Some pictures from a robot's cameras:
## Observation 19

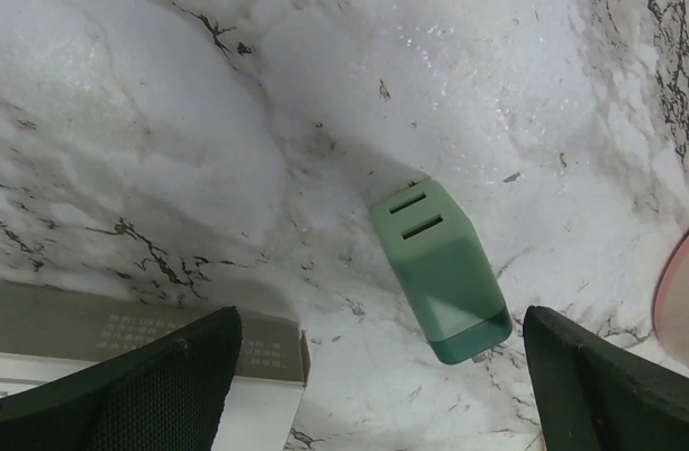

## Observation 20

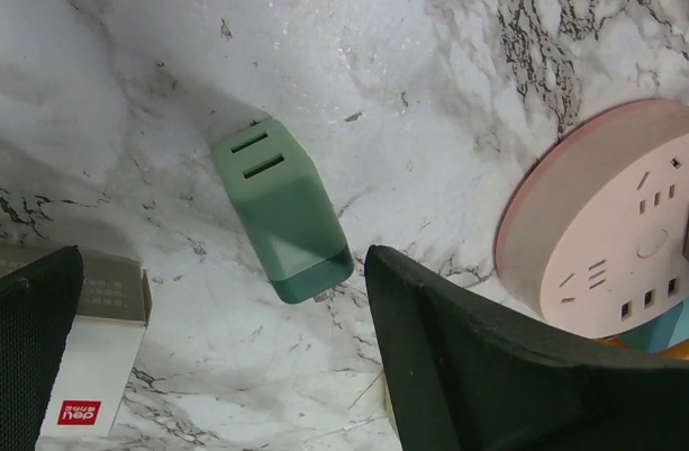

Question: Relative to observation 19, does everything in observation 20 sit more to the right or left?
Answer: left

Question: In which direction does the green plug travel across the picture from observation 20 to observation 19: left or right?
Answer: right

